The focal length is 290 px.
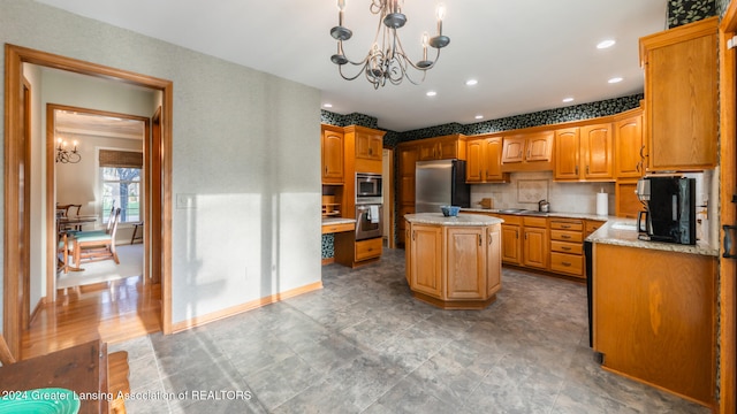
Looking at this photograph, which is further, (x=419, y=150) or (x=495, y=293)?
(x=419, y=150)

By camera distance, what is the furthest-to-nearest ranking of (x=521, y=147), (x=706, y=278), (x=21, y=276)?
(x=521, y=147), (x=21, y=276), (x=706, y=278)

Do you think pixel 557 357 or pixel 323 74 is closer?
pixel 557 357

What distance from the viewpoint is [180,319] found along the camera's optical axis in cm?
266

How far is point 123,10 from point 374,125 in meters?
3.81

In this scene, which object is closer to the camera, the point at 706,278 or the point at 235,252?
the point at 706,278

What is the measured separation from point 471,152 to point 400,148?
5.17 ft

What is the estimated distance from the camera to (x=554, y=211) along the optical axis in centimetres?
484

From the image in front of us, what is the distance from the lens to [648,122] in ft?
6.40

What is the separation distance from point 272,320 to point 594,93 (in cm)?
496

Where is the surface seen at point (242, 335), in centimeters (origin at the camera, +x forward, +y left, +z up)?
(254, 112, -114)

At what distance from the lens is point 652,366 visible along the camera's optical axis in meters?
1.89

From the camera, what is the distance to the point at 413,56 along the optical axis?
291cm

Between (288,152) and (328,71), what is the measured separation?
1017 millimetres

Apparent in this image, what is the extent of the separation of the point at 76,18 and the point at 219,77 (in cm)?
101

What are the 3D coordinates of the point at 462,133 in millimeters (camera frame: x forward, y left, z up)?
(5691, -1859, 1449)

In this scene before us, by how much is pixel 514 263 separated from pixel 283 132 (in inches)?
157

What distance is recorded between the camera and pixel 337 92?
12.7ft

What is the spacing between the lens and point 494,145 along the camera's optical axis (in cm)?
518

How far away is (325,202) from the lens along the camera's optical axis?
5047mm

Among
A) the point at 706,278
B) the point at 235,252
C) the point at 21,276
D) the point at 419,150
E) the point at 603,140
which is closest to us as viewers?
the point at 706,278

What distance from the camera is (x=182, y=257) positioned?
105 inches

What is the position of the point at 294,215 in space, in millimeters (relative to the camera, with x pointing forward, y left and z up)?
(3496, 904, -105)
